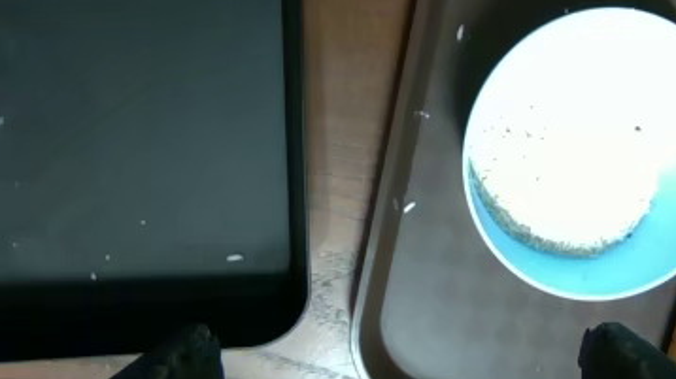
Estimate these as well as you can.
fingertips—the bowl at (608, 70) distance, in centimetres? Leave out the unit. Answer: 21.9
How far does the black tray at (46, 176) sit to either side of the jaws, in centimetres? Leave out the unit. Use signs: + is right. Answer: -15.3
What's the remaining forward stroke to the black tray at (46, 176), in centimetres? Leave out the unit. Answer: 16.2
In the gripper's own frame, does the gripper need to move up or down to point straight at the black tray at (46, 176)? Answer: down
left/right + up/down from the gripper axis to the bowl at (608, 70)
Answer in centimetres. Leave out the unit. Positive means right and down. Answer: (9.7, 2.3)
